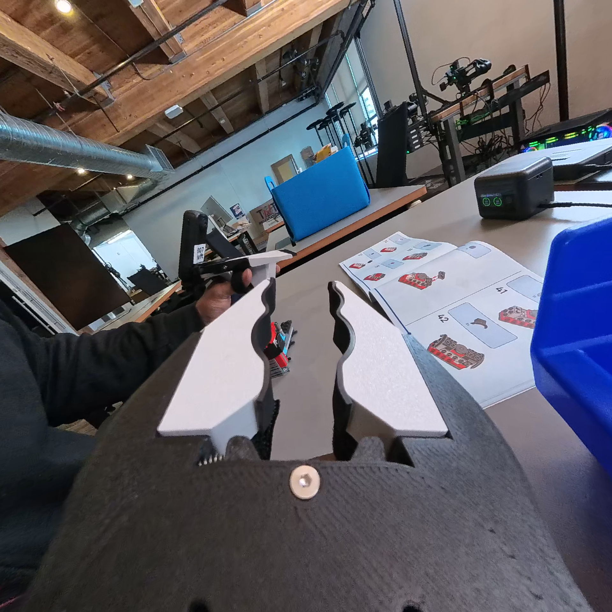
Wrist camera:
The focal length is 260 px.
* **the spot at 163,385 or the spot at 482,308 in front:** The spot at 163,385
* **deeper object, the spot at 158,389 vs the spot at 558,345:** The spot at 558,345
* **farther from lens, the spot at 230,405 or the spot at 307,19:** The spot at 307,19
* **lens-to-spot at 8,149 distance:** 2.47 m
